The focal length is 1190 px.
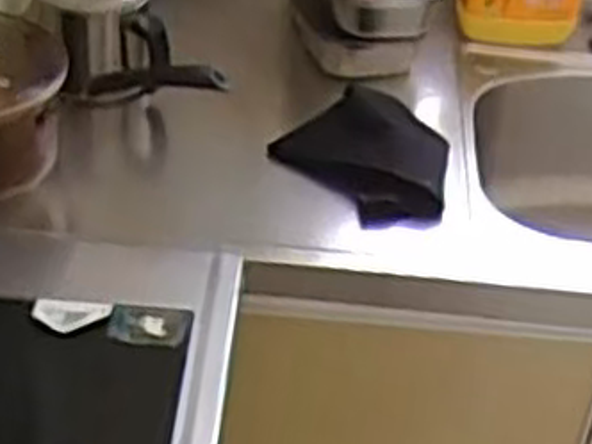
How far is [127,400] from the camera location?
5.520 ft

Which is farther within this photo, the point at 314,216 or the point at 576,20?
the point at 576,20

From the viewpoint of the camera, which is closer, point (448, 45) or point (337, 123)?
point (337, 123)

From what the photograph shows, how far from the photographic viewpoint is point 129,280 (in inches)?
48.38

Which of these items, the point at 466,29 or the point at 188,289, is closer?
the point at 188,289

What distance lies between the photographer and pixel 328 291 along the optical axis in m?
1.196

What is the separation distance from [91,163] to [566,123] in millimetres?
628

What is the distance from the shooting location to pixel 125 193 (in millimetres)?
1370

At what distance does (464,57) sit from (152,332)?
0.664m

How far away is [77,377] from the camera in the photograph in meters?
1.650

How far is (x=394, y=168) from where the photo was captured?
1.239m

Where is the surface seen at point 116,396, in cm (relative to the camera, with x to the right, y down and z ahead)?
(-24.6, 24.0, 167.4)

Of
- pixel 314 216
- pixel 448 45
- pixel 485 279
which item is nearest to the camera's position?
pixel 485 279

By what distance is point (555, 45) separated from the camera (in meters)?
1.602

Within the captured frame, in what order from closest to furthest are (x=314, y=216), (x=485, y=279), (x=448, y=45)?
(x=485, y=279), (x=314, y=216), (x=448, y=45)

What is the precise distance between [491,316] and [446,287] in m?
0.067

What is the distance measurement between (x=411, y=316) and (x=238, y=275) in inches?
7.74

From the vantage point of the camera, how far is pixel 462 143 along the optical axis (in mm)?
1389

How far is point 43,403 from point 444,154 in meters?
0.688

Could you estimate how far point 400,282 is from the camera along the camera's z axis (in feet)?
3.859

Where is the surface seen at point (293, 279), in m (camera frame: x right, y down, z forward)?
(-0.002, 0.056, 1.189)

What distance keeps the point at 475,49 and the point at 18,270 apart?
2.171ft

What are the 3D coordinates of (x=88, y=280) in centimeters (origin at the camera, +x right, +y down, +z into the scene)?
(-21.1, 5.9, 123.1)
